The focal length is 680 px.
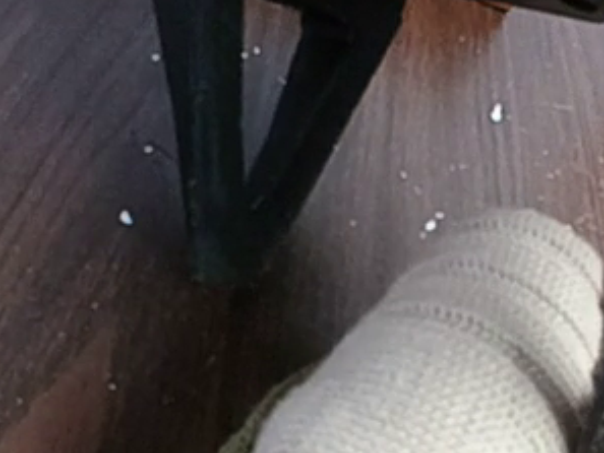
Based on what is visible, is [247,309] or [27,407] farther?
[247,309]

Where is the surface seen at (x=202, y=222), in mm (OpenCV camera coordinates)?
(-18, -1, 126)

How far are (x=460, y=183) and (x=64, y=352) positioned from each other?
114 mm

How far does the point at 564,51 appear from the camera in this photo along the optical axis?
252 mm

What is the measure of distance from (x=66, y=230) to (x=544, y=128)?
15.3cm

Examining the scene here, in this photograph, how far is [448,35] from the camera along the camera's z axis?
232 millimetres

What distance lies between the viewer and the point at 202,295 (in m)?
0.141

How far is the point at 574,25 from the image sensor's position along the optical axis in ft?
0.892

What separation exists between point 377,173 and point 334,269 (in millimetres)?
35

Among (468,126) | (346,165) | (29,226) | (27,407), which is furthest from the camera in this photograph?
(468,126)

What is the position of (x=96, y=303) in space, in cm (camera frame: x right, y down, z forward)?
(-4.1, 1.5, 13.3)

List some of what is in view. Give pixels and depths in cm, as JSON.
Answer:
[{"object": "socks", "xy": [415, 451], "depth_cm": 7.4}]

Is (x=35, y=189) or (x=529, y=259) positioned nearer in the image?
(x=529, y=259)

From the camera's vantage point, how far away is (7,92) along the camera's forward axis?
159 mm

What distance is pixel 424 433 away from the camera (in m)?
0.076

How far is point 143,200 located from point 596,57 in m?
0.202

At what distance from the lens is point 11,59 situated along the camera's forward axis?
6.52 inches

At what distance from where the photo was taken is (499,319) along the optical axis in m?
0.090
